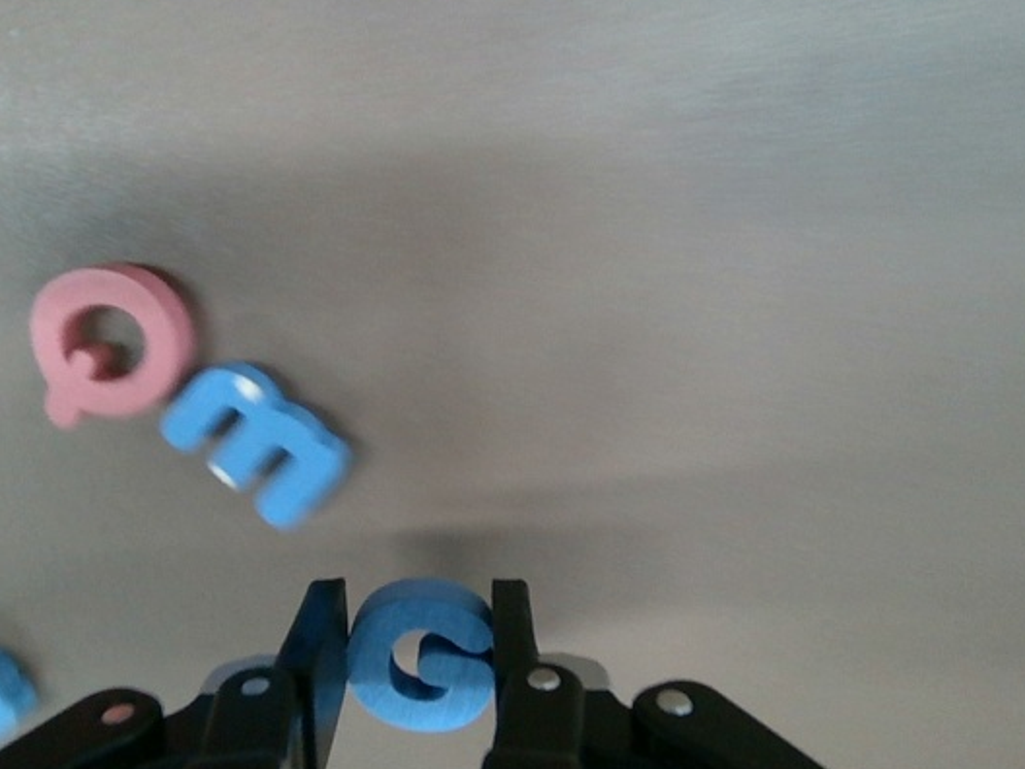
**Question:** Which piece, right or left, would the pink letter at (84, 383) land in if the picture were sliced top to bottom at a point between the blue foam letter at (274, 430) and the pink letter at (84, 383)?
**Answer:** Left.

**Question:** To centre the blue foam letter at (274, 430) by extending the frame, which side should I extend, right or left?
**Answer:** Left.

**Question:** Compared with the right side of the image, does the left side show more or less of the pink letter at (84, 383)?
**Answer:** More.

